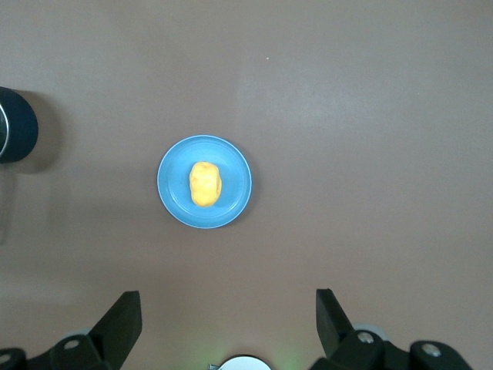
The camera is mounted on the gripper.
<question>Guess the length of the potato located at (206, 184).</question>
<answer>It comes to about 9.2 cm.</answer>
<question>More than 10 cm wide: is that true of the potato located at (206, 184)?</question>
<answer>No</answer>
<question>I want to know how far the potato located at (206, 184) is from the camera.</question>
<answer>59.1 cm, roughly.</answer>
